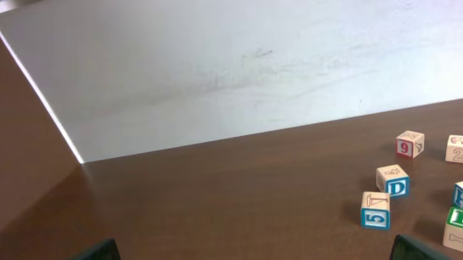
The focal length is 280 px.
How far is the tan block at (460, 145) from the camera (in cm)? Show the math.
Real span ≈ 3.8 cm
Edges: (459, 162), (461, 136)
Span in pixels = √((461 - 459)² + (162 - 136)²) = 26 px
Depth = focal length × real span / span in pixels = 280 × 3.8 / 26 = 40.9 cm
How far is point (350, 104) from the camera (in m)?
0.59
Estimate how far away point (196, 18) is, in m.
0.53
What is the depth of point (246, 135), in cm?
64.5
